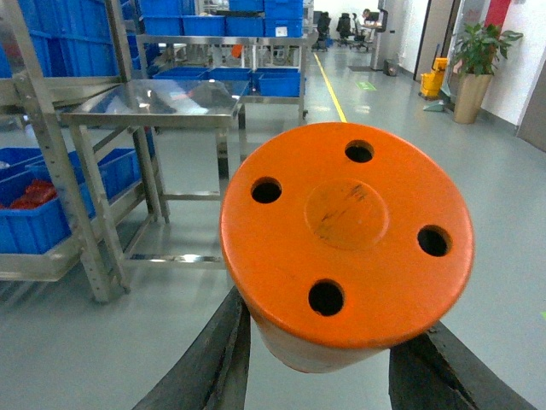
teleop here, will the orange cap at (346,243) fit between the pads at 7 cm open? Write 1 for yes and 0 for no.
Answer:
1
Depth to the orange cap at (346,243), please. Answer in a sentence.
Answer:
The camera is separated from the orange cap at (346,243) by 6.3 cm.
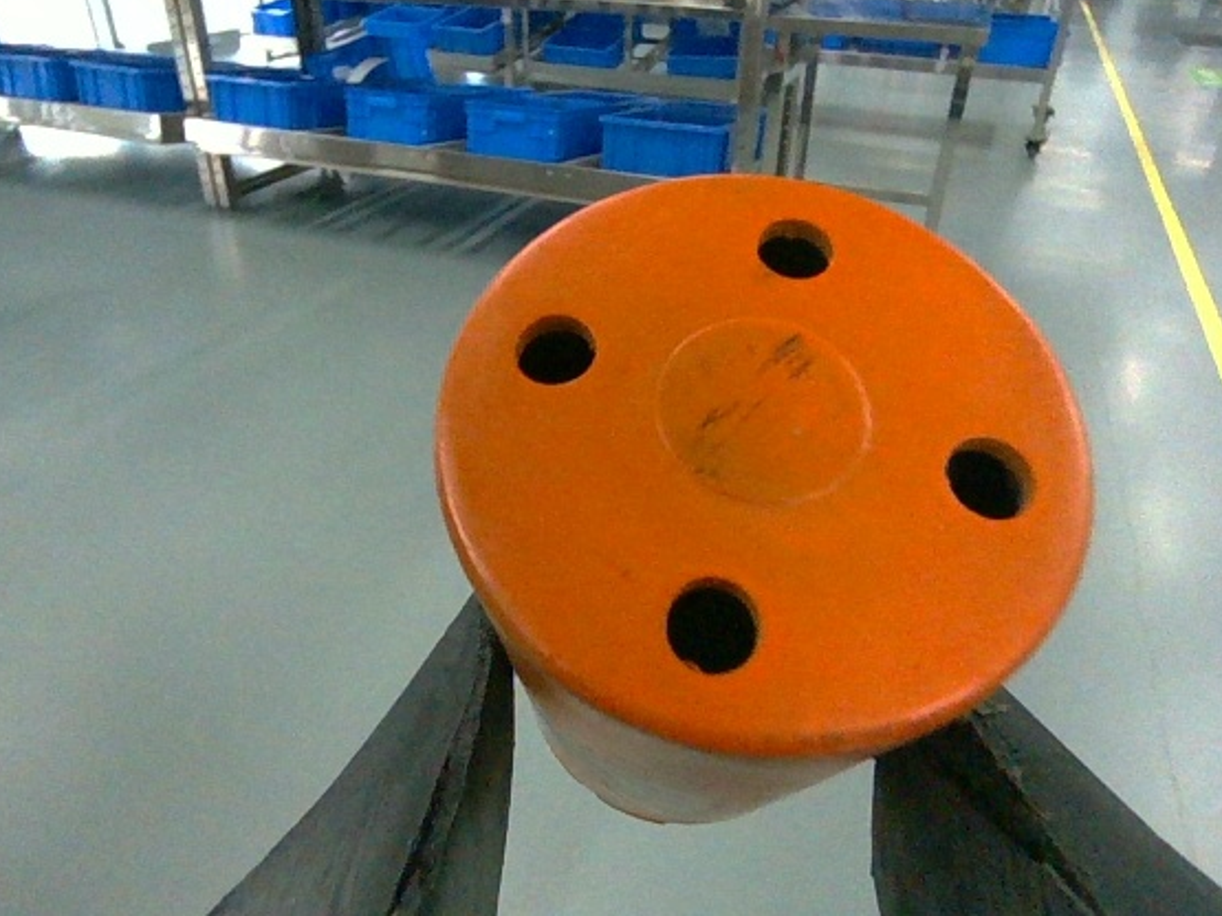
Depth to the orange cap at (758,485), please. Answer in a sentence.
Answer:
The camera is separated from the orange cap at (758,485) by 6.2 cm.
